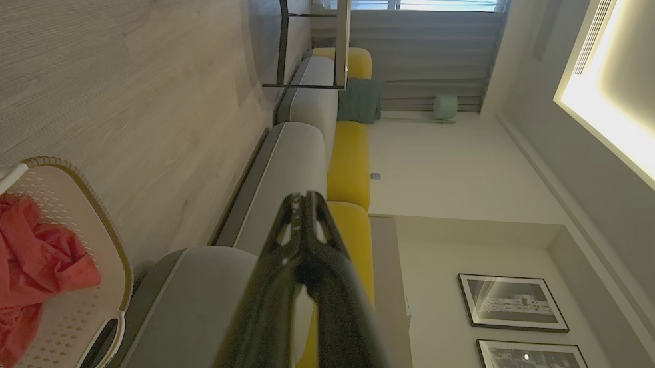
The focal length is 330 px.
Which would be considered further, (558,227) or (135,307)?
(558,227)

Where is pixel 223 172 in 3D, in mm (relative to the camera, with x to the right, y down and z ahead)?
(-410, -49, 1254)

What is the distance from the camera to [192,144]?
39.06 inches

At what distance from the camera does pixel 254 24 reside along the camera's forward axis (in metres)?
1.529

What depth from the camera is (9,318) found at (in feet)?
1.342

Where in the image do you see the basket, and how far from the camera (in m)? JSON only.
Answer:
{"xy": [86, 290], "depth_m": 0.490}

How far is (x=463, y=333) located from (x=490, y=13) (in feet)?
11.061

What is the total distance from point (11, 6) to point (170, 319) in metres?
0.581

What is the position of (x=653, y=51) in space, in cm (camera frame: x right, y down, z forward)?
(227.8, -92.2, 220.4)

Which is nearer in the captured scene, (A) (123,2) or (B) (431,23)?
(A) (123,2)

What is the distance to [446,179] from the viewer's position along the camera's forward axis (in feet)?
10.244

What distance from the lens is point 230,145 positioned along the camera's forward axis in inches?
51.54

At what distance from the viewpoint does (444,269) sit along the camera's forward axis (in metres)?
2.629

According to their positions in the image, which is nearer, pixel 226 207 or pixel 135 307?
pixel 135 307

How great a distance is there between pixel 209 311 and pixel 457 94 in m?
4.219

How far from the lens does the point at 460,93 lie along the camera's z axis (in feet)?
13.575

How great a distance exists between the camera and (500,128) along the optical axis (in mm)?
3996

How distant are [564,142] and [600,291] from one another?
4.820ft
